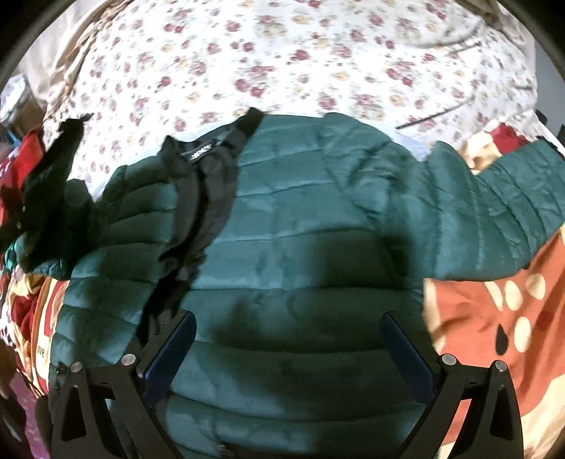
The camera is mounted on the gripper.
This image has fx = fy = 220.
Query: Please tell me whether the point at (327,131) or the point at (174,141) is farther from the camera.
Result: The point at (174,141)
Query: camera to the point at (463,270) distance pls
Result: 13.7 centimeters
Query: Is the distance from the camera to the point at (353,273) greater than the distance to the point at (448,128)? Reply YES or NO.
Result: NO
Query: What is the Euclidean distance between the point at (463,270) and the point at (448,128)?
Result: 29.0 centimeters
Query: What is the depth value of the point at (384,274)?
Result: 16.3 centimeters
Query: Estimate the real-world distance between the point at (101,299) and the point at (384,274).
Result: 30.2 centimeters
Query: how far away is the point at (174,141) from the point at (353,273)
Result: 31.6 centimeters
